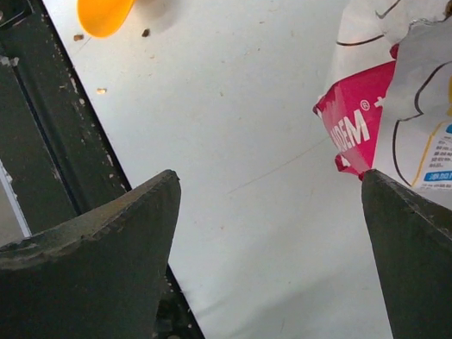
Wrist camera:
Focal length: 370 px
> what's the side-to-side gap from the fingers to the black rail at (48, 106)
262 millimeters left.
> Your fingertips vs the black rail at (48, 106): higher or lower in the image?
Lower.
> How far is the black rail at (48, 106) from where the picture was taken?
Roughly 436 millimeters.
